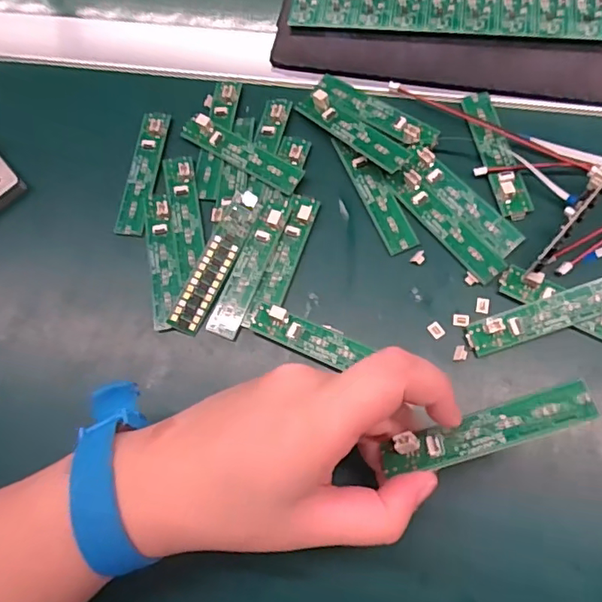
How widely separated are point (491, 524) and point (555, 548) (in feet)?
0.094

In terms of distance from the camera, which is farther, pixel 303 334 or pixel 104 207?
pixel 104 207

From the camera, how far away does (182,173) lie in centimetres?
31.1

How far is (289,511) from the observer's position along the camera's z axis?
18.2 cm

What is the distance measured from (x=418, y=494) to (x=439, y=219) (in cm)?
15.5

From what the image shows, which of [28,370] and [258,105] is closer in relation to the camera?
[28,370]

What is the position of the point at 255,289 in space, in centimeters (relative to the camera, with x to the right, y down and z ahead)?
(-2.5, -0.6, 28.9)

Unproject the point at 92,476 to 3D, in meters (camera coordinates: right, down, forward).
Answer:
(-0.081, 0.068, 0.204)

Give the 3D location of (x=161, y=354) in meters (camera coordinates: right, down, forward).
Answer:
(-0.076, 0.029, 0.287)

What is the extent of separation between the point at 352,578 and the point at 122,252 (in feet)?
0.694

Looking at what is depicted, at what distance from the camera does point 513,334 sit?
26.4 cm

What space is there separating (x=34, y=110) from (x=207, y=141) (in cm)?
11.5

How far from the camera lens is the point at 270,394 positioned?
191mm

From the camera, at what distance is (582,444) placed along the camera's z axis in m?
0.250

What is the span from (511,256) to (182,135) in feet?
0.676

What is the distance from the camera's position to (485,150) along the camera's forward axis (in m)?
0.301

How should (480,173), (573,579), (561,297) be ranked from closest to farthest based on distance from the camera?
(573,579)
(561,297)
(480,173)

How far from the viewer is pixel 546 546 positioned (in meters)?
0.237

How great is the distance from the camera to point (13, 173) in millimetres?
324

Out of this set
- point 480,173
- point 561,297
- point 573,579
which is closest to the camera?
point 573,579

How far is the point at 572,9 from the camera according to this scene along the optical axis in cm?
31.7

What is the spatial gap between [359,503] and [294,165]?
0.194 metres

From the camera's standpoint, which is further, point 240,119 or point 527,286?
point 240,119
